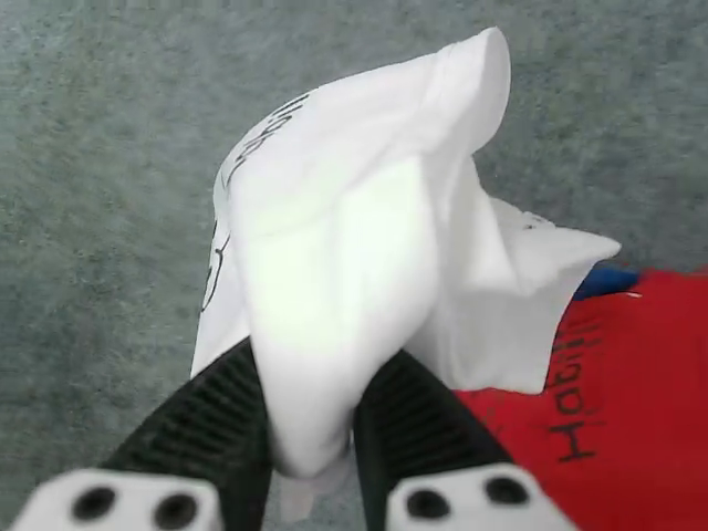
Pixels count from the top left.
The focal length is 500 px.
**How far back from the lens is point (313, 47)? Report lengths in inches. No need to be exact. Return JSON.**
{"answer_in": 10}

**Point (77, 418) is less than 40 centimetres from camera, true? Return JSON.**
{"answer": true}

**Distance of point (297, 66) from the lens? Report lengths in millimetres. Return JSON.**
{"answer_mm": 265}

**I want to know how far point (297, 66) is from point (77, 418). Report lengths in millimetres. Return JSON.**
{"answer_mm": 217}

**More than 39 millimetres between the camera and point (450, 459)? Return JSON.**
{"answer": true}

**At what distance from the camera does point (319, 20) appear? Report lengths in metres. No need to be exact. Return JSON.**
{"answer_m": 0.27}

